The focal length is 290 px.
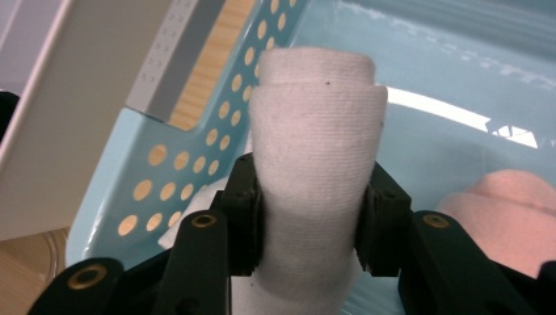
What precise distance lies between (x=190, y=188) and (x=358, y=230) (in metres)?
0.089

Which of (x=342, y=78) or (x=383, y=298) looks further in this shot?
(x=383, y=298)

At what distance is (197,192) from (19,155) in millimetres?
77

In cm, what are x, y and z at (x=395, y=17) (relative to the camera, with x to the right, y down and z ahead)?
(6.9, -8.2, 16.6)

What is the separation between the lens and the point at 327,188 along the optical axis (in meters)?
0.073

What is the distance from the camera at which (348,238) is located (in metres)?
0.082

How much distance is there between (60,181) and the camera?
0.492 ft

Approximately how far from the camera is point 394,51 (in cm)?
16.5

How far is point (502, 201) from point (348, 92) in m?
0.085

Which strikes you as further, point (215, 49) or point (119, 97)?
point (215, 49)

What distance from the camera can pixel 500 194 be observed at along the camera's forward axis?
108 mm

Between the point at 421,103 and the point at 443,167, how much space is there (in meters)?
0.037

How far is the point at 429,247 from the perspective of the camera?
0.061m

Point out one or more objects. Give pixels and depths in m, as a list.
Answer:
- rolled white cloth [317, 131]: 0.068 m

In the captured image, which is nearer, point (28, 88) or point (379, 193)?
point (379, 193)

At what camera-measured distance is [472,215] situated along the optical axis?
11.1 cm

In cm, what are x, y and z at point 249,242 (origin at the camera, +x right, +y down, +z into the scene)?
(-0.7, 2.2, 7.5)

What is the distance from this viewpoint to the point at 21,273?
0.203m
